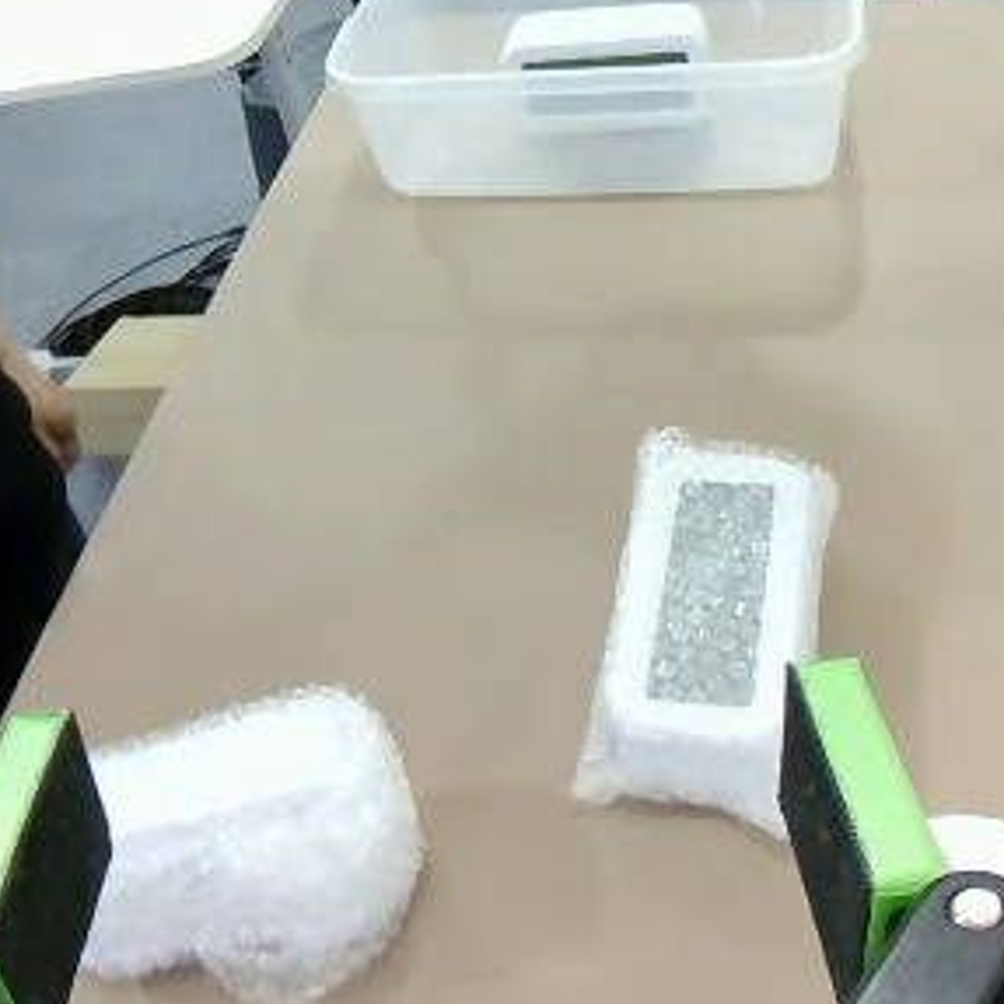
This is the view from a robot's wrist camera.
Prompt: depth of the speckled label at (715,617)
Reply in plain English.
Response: Looks like 18.9 inches.

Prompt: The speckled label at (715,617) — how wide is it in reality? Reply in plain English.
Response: Close to 1.5 inches.

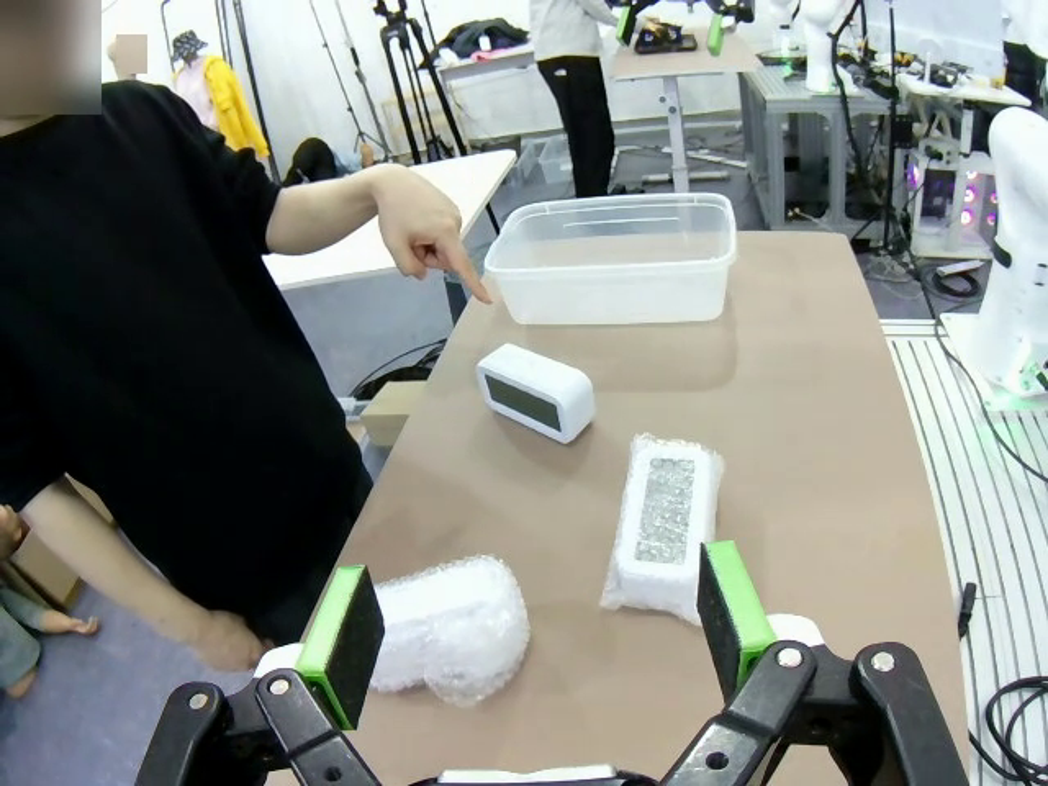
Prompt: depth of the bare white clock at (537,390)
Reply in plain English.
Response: Looks like 24.2 inches.

